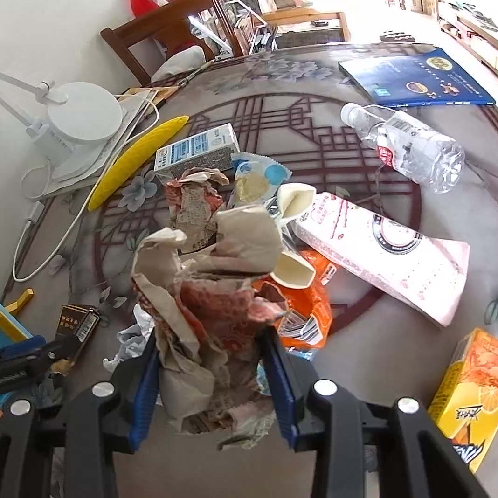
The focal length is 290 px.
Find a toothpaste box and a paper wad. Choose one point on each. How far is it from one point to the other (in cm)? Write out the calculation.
Toothpaste box: pixel (210, 148), depth ≈ 33.2 cm
Paper wad: pixel (202, 300), depth ≈ 9.9 cm
Difference across the image ≈ 15.1 cm
Depth difference = 33.2 - 9.9 = 23.3 cm
Distance = √(difference across the image² + depth difference²) = √(15.1² + 23.3²) = 27.8 cm
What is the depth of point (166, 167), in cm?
34.8
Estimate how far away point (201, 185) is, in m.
0.26
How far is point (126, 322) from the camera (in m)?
0.30
